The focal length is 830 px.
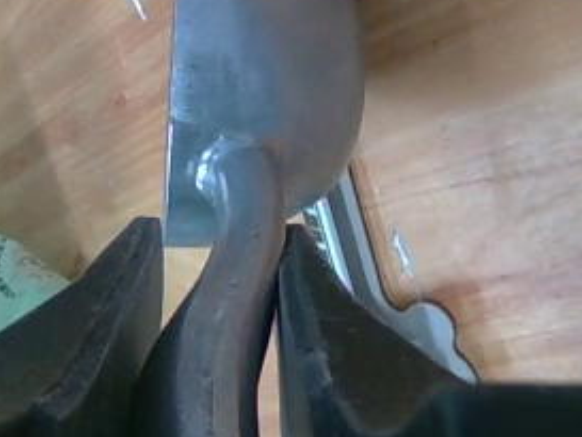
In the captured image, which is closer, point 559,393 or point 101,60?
point 559,393

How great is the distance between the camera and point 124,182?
0.344m

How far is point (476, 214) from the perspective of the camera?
21.3 centimetres

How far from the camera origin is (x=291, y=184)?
0.153 metres

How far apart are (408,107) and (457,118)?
0.016 metres

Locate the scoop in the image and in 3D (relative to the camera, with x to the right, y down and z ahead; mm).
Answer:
(263, 54), at (-5, -30, 147)

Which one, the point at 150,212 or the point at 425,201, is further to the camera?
the point at 150,212

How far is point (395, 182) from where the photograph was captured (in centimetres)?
23.0

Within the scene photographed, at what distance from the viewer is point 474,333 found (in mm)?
227

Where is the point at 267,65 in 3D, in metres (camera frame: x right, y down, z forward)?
(-0.004, -0.028, 0.147)

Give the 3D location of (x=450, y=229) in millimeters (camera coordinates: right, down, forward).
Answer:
(42, 2, 221)

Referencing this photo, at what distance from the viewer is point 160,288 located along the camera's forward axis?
0.140 m

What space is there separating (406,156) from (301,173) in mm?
76

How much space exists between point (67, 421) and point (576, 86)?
5.65 inches

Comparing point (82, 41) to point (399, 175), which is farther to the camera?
point (82, 41)

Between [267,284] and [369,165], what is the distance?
117mm

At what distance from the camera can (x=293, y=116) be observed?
5.91 inches

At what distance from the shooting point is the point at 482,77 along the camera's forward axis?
0.198 m
